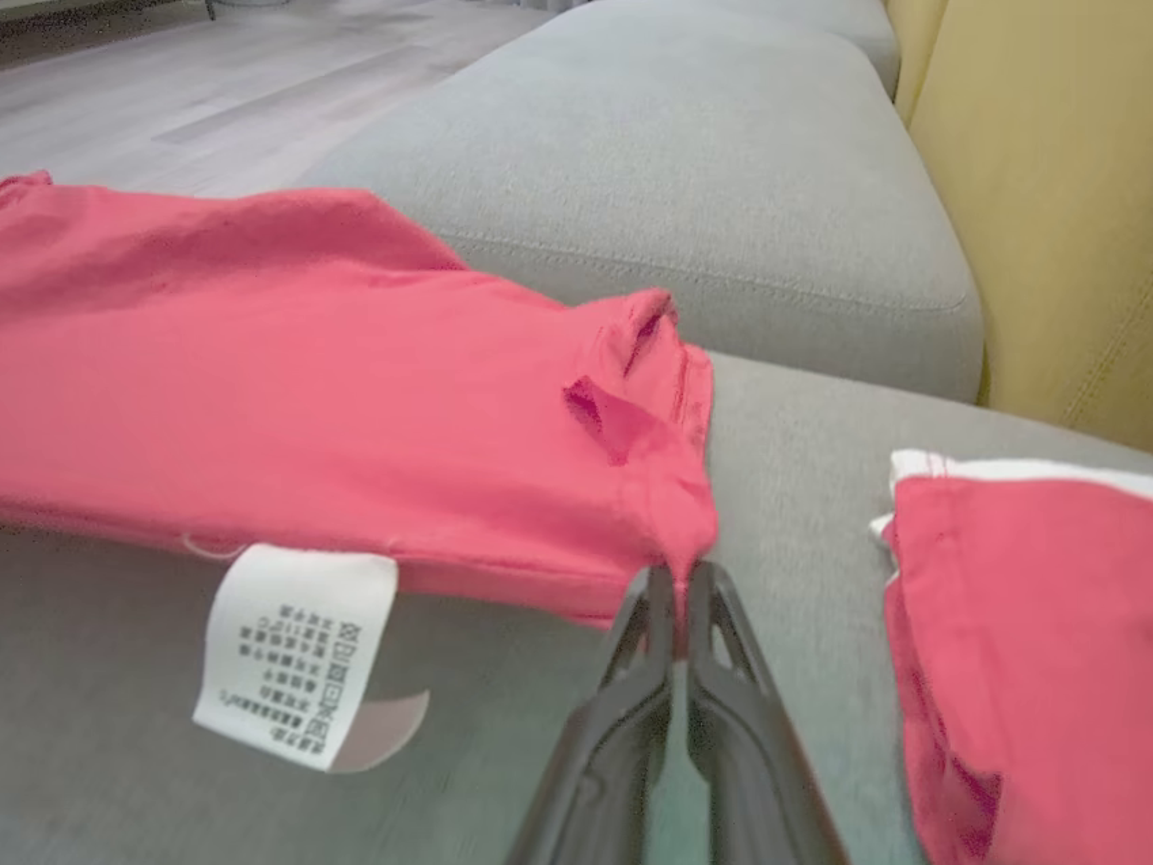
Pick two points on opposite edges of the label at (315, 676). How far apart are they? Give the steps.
Physical size ≈ 3.2 cm
Endpoints: (302, 764), (334, 552)
Size in pixels = sqrt((334 - 302)^2 + (764 - 552)^2) = 214 px
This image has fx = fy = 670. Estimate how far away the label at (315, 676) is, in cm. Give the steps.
Distance from the camera = focal length * physical size / size in pixels = 670 * 3.2 / 214 = 10.0 cm
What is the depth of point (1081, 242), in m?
0.42
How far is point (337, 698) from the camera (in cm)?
10.0
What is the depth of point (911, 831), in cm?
15.3
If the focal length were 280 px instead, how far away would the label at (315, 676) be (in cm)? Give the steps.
Distance from the camera = focal length * physical size / size in pixels = 280 * 3.2 / 214 = 4.2 cm
